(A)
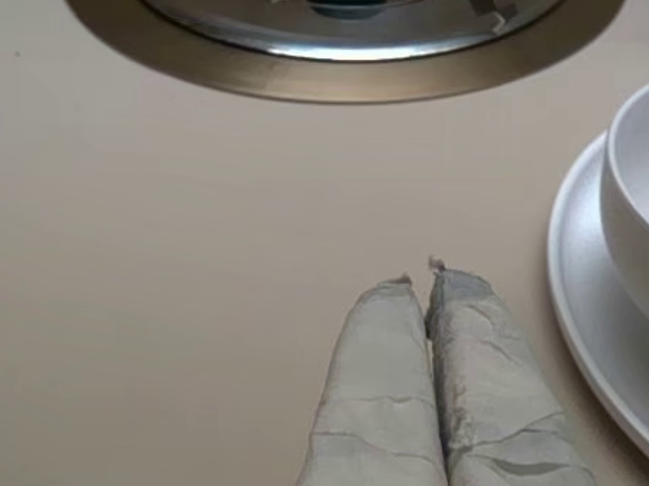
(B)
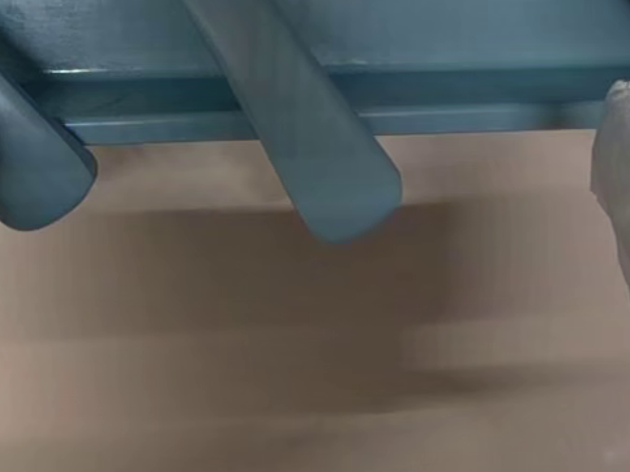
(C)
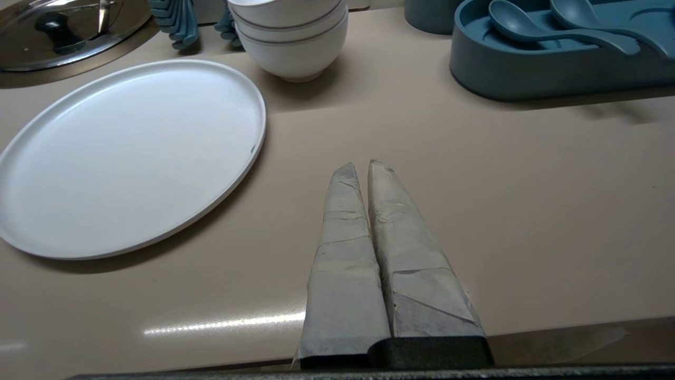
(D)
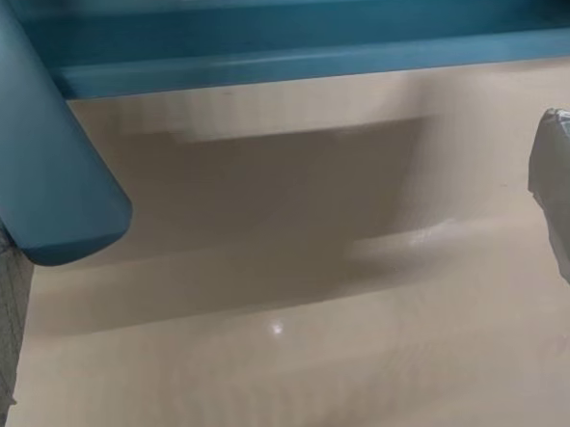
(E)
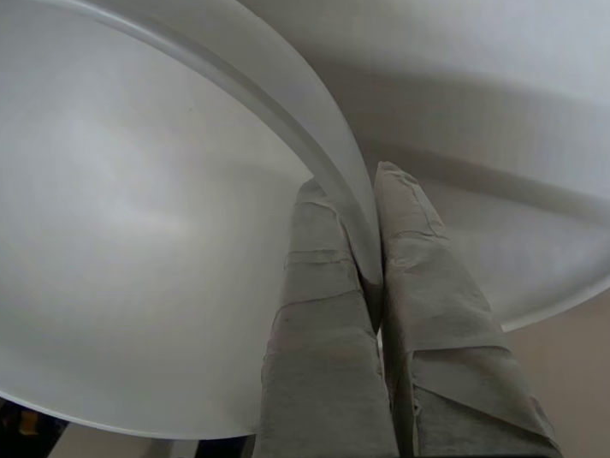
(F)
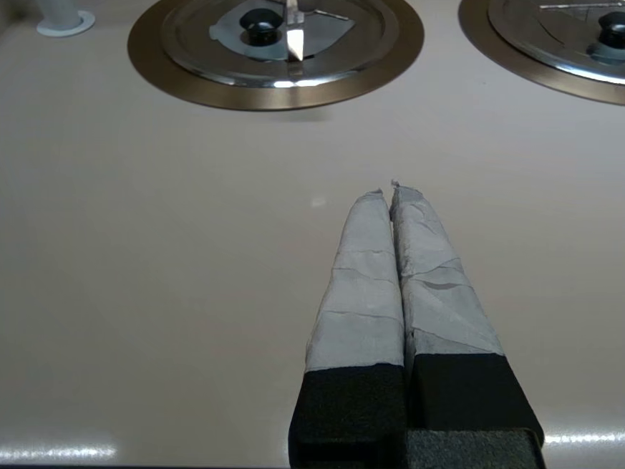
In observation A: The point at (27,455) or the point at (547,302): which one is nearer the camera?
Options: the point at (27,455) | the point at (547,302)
the point at (27,455)
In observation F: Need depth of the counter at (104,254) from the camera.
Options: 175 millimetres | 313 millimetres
313 millimetres
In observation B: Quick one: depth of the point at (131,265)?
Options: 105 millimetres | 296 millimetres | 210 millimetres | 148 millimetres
210 millimetres
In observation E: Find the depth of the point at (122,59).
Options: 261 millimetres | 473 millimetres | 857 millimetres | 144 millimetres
144 millimetres
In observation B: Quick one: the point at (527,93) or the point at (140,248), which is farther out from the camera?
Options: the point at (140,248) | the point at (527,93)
the point at (140,248)
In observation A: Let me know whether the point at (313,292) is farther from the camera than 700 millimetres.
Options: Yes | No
No
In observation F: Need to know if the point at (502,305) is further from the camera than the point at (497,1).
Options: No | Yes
No
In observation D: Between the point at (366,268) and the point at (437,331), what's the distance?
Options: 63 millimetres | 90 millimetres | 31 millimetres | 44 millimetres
44 millimetres
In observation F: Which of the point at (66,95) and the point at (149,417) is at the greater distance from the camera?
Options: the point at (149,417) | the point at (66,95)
the point at (66,95)
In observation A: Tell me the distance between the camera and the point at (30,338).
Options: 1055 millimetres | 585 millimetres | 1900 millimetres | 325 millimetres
325 millimetres
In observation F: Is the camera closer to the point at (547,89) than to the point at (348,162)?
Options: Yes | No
No
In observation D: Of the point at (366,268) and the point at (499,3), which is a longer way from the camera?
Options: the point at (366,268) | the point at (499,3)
the point at (366,268)
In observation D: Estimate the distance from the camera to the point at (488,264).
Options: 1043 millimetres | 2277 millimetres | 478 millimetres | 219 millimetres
219 millimetres
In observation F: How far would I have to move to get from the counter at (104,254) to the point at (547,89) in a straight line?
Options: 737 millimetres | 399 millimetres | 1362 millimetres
399 millimetres
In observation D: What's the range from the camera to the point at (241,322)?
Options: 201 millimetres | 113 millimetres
201 millimetres
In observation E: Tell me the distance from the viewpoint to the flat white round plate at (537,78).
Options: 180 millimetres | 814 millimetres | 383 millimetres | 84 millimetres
180 millimetres
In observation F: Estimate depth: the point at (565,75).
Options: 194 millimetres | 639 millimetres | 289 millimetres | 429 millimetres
429 millimetres
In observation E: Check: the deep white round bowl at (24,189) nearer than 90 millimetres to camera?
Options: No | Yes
No
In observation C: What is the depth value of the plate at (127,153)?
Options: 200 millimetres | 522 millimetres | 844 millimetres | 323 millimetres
323 millimetres
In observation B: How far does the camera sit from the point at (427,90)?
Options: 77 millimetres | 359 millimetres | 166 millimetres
166 millimetres
